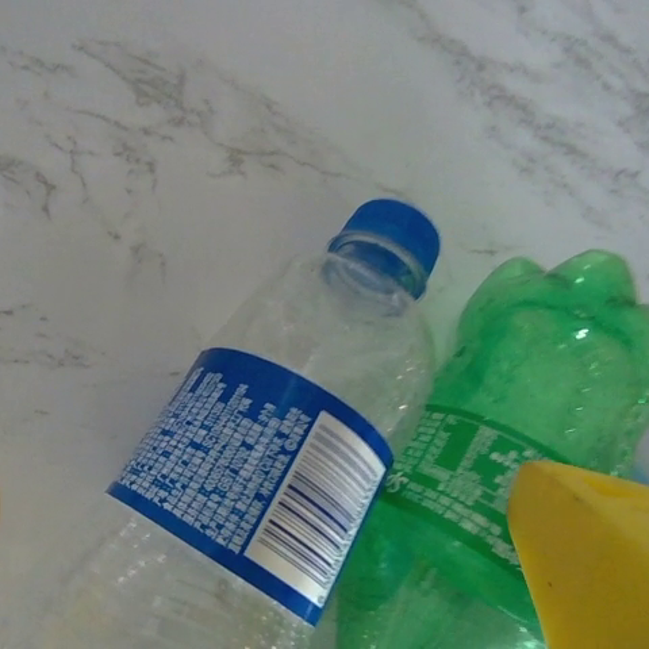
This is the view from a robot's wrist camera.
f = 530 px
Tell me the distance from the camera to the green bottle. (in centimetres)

Looks like 14.2cm.

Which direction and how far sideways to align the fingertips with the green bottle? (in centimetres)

Probably 8.4cm to the right.

